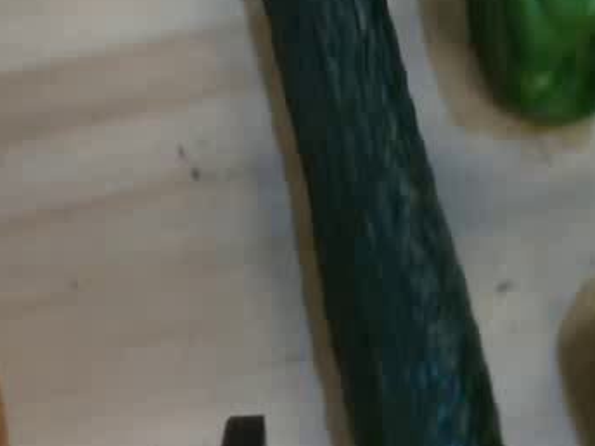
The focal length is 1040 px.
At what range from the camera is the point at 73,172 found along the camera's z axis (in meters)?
0.32

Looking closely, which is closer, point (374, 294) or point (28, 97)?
point (374, 294)

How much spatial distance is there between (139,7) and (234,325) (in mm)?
108

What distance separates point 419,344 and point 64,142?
0.13 m

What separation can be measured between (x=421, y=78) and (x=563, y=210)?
5.9 centimetres

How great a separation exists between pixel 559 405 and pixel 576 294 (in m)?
0.03

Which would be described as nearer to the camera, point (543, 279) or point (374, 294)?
point (374, 294)

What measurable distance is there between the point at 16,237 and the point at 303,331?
0.09 metres

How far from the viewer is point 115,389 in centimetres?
29.5

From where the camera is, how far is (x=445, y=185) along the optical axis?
313 millimetres

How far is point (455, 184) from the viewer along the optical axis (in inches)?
12.32

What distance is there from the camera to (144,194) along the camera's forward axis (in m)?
0.31

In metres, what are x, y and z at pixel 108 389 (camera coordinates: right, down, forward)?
(-0.054, 0.047, 0.295)

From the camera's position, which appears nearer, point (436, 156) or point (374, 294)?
point (374, 294)

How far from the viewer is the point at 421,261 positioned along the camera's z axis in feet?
0.89

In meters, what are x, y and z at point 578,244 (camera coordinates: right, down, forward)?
(0.082, 0.006, 0.306)

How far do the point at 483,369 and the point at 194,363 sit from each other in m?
0.08

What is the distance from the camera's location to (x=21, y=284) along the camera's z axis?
30.5cm

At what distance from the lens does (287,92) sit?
303 millimetres

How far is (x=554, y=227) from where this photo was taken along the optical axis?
1.011 feet

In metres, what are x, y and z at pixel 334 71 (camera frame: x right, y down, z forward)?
(0.010, -0.042, 0.290)
